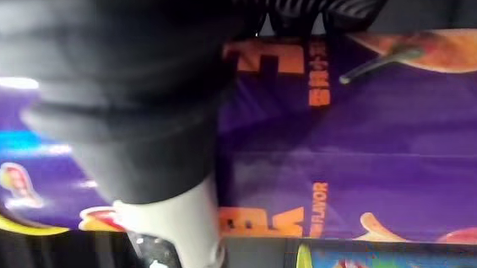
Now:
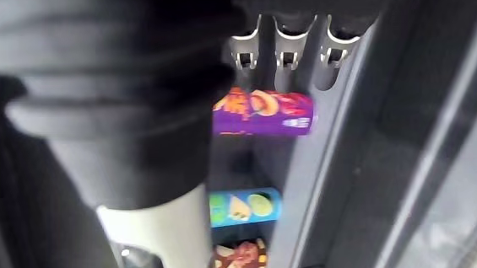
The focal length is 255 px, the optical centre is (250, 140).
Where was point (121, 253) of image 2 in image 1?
on the gripper
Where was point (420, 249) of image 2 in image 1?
out of view
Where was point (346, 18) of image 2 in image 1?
on the gripper
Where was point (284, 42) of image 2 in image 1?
moved
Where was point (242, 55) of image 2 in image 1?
moved
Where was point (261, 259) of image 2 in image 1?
out of view
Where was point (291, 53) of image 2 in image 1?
moved
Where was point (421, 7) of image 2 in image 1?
out of view
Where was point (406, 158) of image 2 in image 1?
out of view
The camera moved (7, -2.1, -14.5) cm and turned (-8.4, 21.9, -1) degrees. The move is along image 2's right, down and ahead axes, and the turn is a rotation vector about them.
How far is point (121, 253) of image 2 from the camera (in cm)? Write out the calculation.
Same point in image 1: it moves with the camera, so can't triangulate
Depth by eye ≈ 7.6 cm
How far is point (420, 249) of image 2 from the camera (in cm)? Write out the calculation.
Same point in image 1: out of view, so can't triangulate
Depth by eye ≈ 58.5 cm
